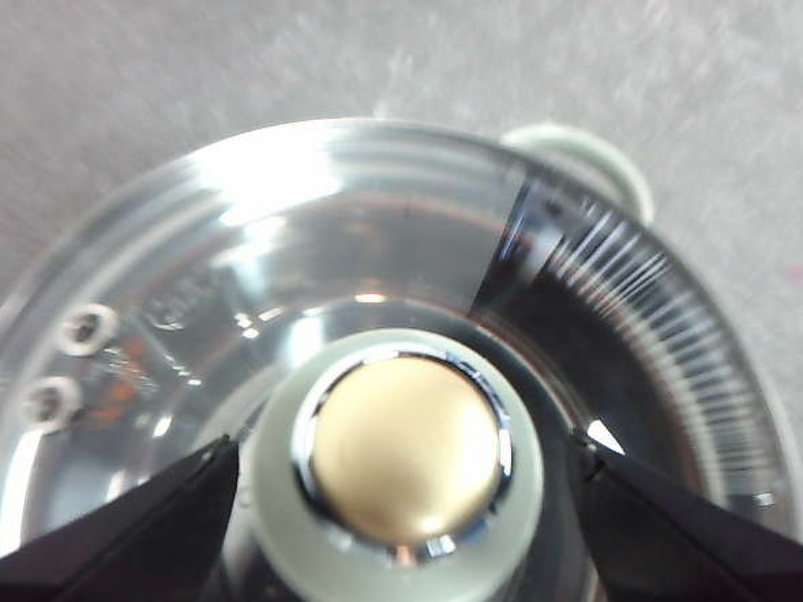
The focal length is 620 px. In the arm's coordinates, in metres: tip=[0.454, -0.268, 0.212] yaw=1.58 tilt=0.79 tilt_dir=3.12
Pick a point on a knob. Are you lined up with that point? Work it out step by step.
Knob: pixel (400, 470)
Going straight down, the gripper lands at: (402, 452)
Error right in the image ≈ 0.000 m
Error up in the image ≈ -0.005 m
Image right, in the arm's axes = (cos(yaw), sin(yaw)) = (cos(1.58), sin(1.58)) = (-0.009, 1.000)
Image up, in the arm's axes = (-sin(yaw), cos(yaw)) = (-1.000, -0.009)
Move = error right × image right + error up × image up = 0.000 × (-0.009, 1.000) + (-0.005) × (-1.000, -0.009) = (0.005, 0.000) m
New position = tip + move = (0.454, -0.268) + (0.005, 0.000) = (0.459, -0.268) m
Distance to move = √(0.005² + 0.000²) = 0.005 m
Lined up (within 0.02 m)? 0.005 < 0.02, so yes
